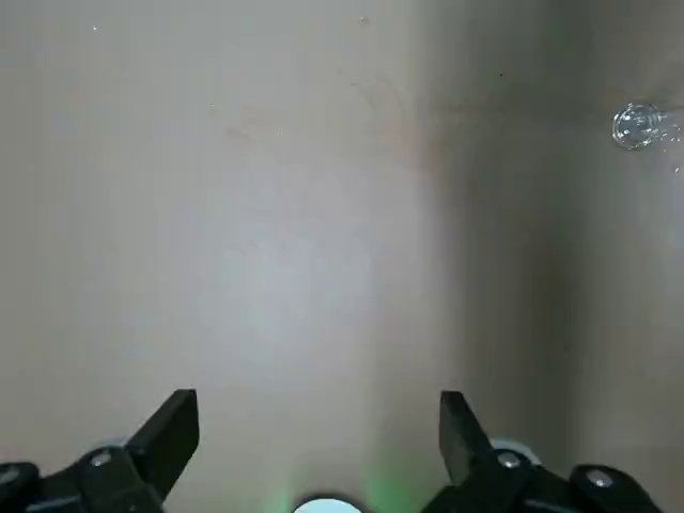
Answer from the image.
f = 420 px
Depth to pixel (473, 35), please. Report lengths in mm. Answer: 533 millimeters
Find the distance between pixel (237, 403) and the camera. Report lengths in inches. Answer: 26.1 inches
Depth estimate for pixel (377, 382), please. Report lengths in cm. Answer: 64.3 centimeters
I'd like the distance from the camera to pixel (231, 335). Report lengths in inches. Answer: 25.1 inches
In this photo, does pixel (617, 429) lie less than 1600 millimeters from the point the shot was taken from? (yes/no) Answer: Yes
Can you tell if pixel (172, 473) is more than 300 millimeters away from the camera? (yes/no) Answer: No
